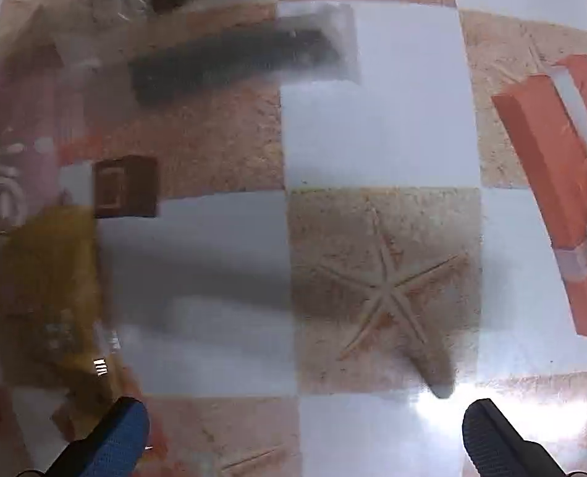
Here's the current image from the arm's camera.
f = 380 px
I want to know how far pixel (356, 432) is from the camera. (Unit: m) about 0.112 metres
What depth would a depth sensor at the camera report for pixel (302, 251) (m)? about 0.108 metres
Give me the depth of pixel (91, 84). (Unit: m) about 0.105 metres
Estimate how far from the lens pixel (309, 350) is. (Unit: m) about 0.110 metres
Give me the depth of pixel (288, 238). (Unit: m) about 0.108 metres
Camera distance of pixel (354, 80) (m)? about 0.103 metres
